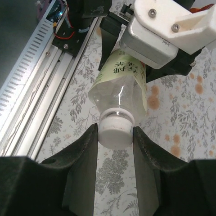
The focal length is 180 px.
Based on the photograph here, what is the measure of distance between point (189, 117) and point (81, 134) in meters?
0.379

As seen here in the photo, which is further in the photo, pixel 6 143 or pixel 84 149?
pixel 6 143

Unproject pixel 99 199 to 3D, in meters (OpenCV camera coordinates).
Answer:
(-0.021, 0.231, 0.446)

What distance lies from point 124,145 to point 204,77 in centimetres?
64.6

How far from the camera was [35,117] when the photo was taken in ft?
1.405

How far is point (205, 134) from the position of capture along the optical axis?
2.017 ft

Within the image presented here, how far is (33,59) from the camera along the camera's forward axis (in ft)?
1.474

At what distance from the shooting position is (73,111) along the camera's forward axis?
46.2 cm

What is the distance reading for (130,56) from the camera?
0.202 m

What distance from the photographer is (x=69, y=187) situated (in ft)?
0.202

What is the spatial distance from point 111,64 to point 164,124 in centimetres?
41.8

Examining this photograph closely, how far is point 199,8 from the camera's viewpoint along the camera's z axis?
0.667 meters

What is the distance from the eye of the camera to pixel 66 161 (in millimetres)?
78

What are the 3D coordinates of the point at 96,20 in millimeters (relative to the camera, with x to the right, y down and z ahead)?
(-34, -265, 534)

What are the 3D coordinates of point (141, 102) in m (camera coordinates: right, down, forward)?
(0.034, -0.006, 0.176)

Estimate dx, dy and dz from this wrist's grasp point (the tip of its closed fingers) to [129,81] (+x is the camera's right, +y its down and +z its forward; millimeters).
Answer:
(14, -44, 23)

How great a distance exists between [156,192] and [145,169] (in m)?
0.023

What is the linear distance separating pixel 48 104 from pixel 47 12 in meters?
0.253

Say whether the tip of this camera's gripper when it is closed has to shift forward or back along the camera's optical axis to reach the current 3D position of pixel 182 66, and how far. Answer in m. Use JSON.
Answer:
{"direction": "forward", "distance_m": 0.040}

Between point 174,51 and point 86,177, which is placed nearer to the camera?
point 86,177

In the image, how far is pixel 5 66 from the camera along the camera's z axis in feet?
1.393

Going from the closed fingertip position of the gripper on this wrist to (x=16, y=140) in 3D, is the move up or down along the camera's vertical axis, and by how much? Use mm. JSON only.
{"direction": "down", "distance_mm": 53}

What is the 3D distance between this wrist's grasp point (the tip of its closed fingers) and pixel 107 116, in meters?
0.014

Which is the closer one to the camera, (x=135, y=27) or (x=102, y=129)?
(x=135, y=27)

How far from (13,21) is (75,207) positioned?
50.5 cm

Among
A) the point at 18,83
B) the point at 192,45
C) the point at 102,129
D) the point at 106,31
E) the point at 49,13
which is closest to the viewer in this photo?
the point at 192,45

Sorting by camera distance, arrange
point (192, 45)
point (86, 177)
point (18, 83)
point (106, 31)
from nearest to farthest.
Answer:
1. point (86, 177)
2. point (192, 45)
3. point (106, 31)
4. point (18, 83)
